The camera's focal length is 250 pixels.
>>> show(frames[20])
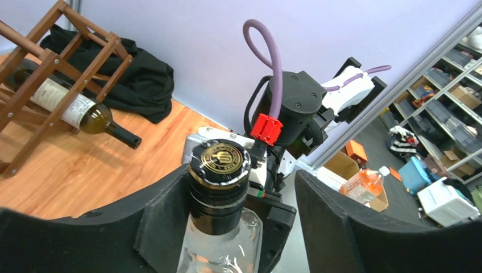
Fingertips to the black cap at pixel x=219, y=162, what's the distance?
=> 32 mm
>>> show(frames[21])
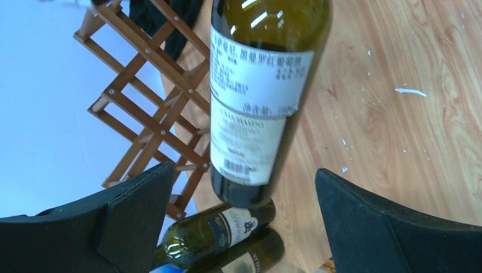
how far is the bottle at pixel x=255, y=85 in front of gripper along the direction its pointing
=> 35 mm
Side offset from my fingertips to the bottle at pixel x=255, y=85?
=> 6 mm right
